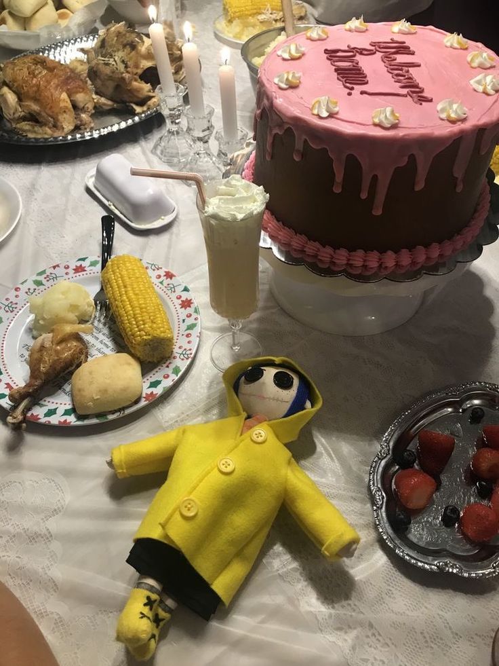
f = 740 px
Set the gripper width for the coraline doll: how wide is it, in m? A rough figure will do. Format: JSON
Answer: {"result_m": 0.24}
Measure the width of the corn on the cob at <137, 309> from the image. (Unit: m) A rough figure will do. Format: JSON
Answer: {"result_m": 0.06}
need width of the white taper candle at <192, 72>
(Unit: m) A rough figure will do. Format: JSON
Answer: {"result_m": 0.02}
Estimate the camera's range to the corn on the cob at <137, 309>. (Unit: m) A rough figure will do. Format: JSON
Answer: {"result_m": 0.90}
